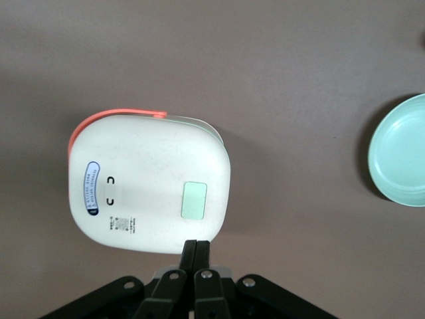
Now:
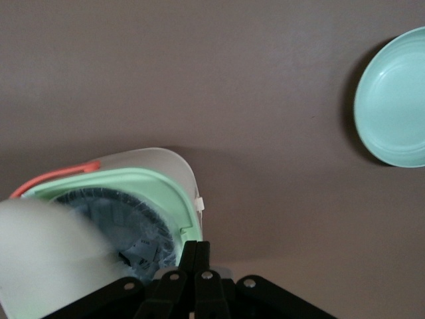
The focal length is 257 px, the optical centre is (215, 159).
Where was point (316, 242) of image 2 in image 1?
[303, 245]
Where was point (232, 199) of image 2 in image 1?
[246, 186]
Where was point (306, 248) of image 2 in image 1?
[293, 248]
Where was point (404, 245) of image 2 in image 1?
[375, 271]
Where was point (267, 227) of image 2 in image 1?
[267, 219]
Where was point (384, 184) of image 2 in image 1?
[375, 213]
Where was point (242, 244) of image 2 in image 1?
[241, 228]
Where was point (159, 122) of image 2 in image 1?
[208, 101]
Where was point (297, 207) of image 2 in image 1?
[297, 210]
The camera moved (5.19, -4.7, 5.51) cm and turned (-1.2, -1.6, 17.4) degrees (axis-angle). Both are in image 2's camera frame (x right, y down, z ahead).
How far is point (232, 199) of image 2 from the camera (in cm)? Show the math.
Same point in image 1: (246, 186)
Lens distortion: small
Without the rotation = (246, 186) rotated by (1.2, 1.6, -17.4) degrees = (259, 169)
Parallax in y = 169 - 199 = -30 px
Pixels from centre = 169 - 159 = 10 px
Depth = (focal length × move down - pixels from centre × move ahead) / parallax = (257 × (-4.7) - 10 × 5.51) / (-30) = (-1207.9 - 55.1) / (-30) = -1263 / (-30) = 42.1 cm
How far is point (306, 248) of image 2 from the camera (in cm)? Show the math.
Same point in image 1: (293, 248)
Lens distortion: small
Without the rotation = (293, 248) rotated by (1.2, 1.6, -17.4) degrees = (323, 214)
Parallax in y = 214 - 248 = -34 px
Pixels from centre = 214 - 159 = 55 px
Depth = (focal length × move down - pixels from centre × move ahead) / parallax = (257 × (-4.7) - 55 × 5.51) / (-34) = (-1207.9 - 303.05) / (-34) = -1510.95 / (-34) = 44.4 cm
